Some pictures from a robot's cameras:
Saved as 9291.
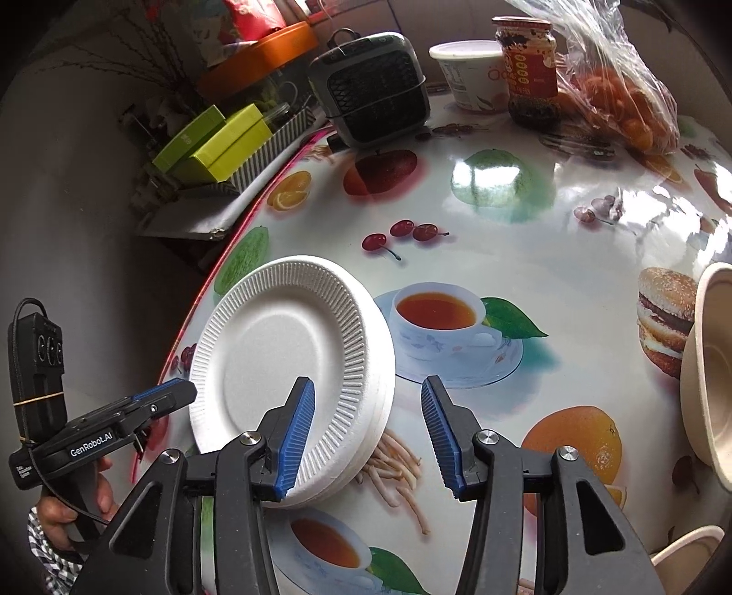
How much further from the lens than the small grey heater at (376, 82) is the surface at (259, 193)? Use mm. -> roughly 212 mm
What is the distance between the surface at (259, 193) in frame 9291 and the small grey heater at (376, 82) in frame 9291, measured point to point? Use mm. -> roughly 291 mm
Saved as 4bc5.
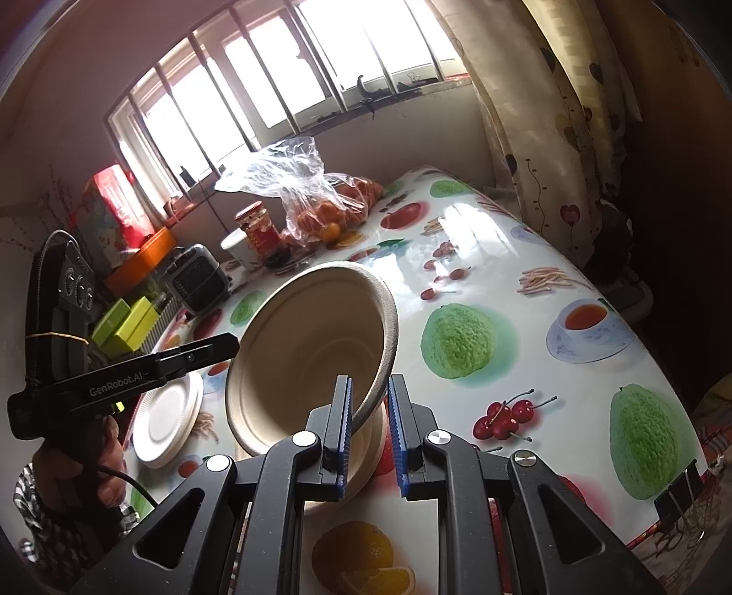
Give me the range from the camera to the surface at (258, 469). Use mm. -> roughly 68 mm
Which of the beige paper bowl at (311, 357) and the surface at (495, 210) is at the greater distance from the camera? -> the surface at (495, 210)
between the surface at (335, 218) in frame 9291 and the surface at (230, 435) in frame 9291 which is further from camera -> the surface at (335, 218) in frame 9291
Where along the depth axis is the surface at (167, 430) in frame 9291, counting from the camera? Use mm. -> roughly 224 mm
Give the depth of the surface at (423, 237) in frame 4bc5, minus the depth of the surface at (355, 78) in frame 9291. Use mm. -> 199 mm
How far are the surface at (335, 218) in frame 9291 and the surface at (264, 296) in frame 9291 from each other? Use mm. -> roughly 105 mm
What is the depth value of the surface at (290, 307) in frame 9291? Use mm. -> roughly 198 mm
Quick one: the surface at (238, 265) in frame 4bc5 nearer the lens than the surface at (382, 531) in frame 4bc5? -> no
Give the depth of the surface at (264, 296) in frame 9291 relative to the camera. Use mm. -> roughly 209 mm
